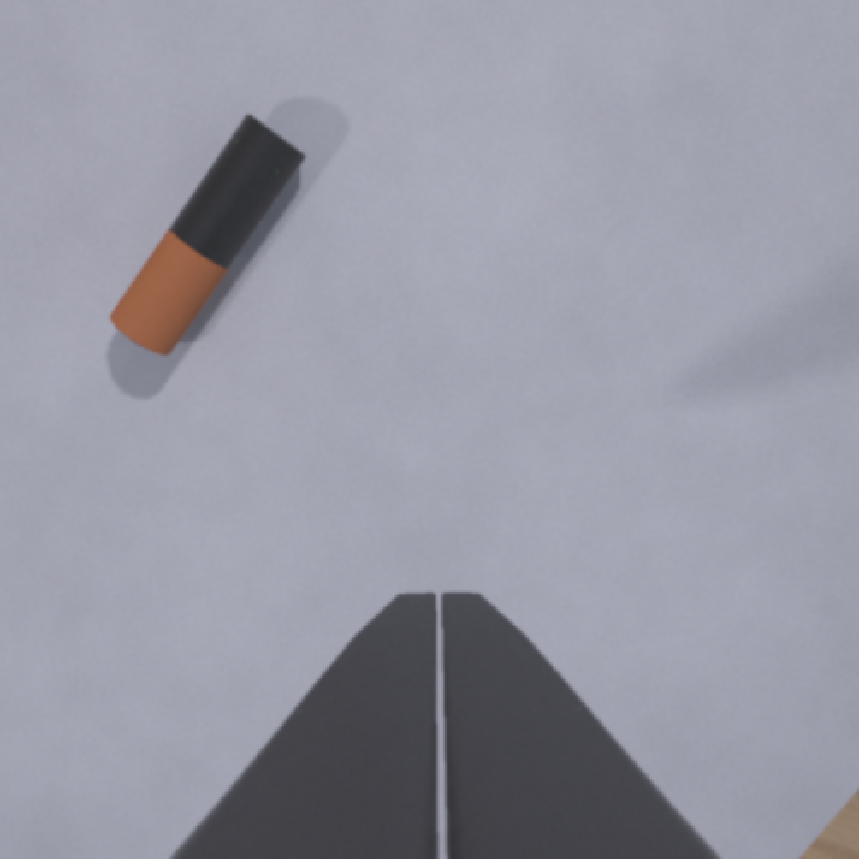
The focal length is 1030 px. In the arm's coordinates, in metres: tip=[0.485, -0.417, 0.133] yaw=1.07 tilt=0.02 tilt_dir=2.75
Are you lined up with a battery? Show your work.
Battery: pixel (206, 236)
Spot straight below the gripper: (438, 502)
Error right in the image ≈ -0.044 m
Error up in the image ≈ 0.058 m
Image right, in the arm's axes = (cos(yaw), sin(yaw)) = (cos(1.07), sin(1.07)) = (0.480, 0.877)
Image up, in the arm's axes = (-sin(yaw), cos(yaw)) = (-0.877, 0.480)
Move = error right · image right + error up · image up = -0.044 · (0.480, 0.877) + 0.058 · (-0.877, 0.480) = (-0.072, -0.011) m
Target = tip + move = (0.485, -0.417) + (-0.072, -0.011) = (0.413, -0.428) m
Distance to move = √((-0.072)² + (-0.011)²) = 0.073 m
Lined up (within 0.02 m)? 0.073 ≥ 0.02, so no
